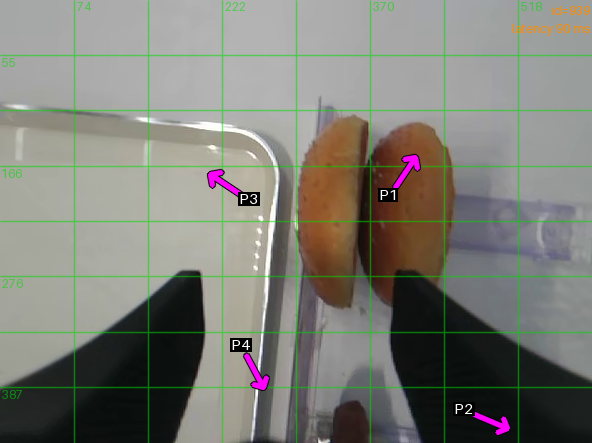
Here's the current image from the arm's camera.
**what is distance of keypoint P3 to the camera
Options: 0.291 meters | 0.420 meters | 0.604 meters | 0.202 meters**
0.291 meters

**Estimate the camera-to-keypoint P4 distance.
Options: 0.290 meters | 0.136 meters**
0.290 meters

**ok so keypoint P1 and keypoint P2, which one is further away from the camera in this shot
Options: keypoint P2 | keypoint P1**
keypoint P1

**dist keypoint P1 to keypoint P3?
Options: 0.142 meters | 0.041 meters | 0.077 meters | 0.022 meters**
0.142 meters

